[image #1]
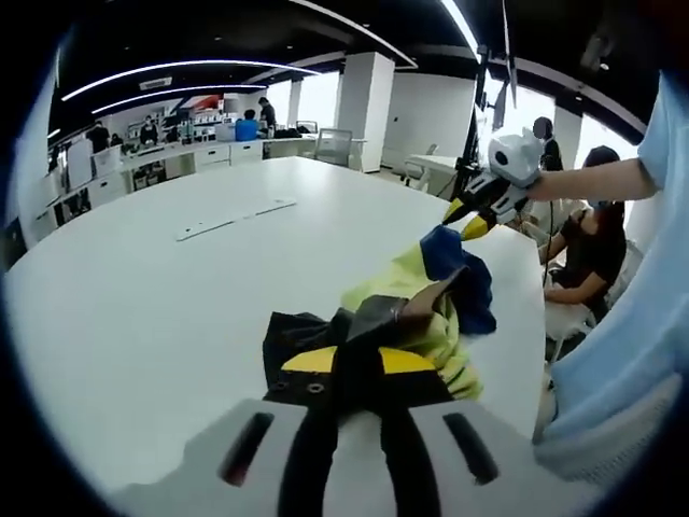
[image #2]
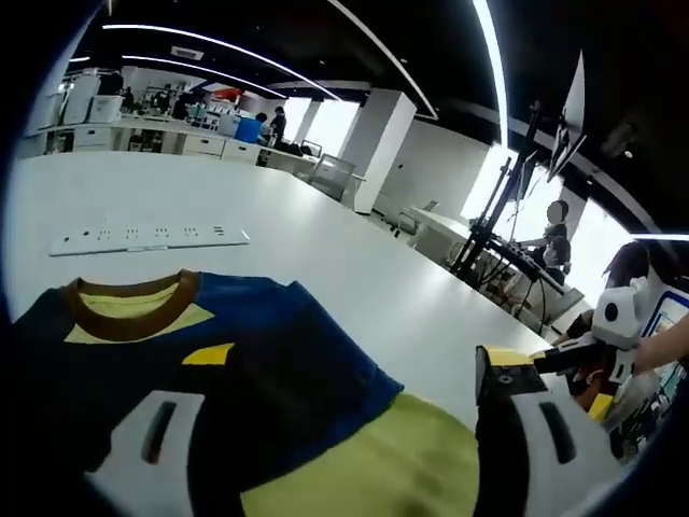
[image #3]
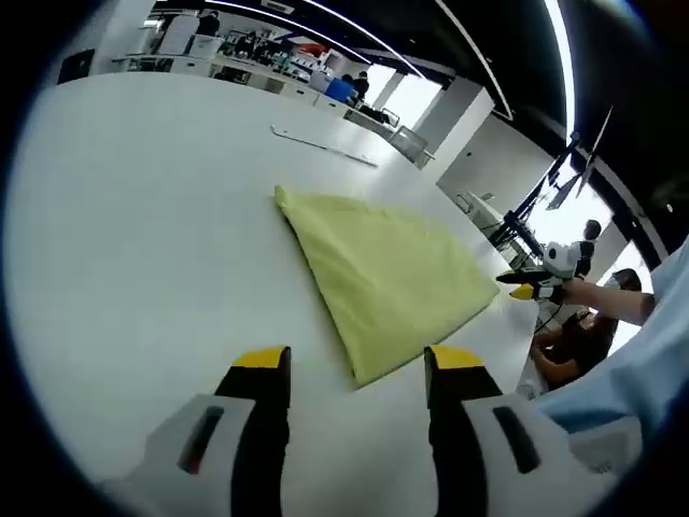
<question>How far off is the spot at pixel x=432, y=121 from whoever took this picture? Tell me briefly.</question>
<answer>About 380.1 centimeters from the camera.</answer>
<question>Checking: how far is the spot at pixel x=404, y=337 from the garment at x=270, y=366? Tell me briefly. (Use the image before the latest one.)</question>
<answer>15.7 centimeters or so.</answer>
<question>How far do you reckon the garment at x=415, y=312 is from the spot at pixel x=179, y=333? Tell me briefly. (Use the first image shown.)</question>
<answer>Best guess: 23.5 centimeters.</answer>
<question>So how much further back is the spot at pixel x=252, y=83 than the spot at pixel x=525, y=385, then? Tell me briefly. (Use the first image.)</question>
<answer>496.1 centimeters, approximately.</answer>
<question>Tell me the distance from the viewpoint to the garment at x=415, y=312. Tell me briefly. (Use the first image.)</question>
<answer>Depth: 14.2 centimeters.</answer>
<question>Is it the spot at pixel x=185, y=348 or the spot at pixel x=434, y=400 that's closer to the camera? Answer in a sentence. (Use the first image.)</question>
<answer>The spot at pixel x=434, y=400 is nearer.</answer>
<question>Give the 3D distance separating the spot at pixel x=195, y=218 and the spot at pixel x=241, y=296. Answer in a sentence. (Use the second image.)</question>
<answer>It's about 18.6 centimeters.</answer>
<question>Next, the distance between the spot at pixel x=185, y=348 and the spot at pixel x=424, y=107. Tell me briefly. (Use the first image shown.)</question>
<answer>Just about 530.5 centimeters.</answer>
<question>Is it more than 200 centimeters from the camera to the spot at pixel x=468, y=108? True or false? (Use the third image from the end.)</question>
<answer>True</answer>
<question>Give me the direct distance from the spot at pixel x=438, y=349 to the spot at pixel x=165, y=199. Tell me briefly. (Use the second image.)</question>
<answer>46.7 centimeters</answer>
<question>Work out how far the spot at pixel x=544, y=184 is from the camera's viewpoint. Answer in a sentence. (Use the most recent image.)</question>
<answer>The camera is 67.1 centimeters from the spot at pixel x=544, y=184.</answer>
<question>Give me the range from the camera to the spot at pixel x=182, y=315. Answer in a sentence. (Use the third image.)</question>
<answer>The depth is 10.7 centimeters.</answer>
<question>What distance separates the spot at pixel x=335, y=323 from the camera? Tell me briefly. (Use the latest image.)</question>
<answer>16.8 centimeters or so.</answer>
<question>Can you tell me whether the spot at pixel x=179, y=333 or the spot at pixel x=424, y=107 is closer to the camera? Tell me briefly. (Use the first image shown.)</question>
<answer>The spot at pixel x=179, y=333.</answer>
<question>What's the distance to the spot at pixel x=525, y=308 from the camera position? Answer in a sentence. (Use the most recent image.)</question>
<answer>I'd say 46.6 centimeters.</answer>
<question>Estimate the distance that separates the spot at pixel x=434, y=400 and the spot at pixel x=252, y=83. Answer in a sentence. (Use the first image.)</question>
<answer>My estimate is 809.0 centimeters.</answer>
